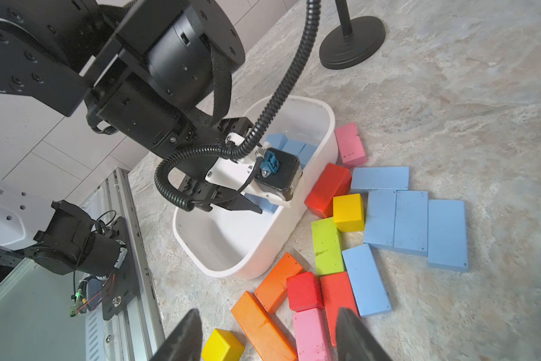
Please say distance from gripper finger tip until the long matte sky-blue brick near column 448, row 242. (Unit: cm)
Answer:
21.0cm
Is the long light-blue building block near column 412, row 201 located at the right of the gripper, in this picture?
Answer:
yes
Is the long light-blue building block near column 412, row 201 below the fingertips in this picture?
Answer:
no
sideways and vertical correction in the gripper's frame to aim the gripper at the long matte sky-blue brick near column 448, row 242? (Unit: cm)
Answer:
16.5cm right, 6.0cm down
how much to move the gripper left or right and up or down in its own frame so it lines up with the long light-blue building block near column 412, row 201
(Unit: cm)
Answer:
15.1cm right, 4.6cm down
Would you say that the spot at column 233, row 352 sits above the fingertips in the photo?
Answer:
no
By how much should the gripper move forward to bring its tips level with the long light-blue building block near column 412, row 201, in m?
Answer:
0.160m
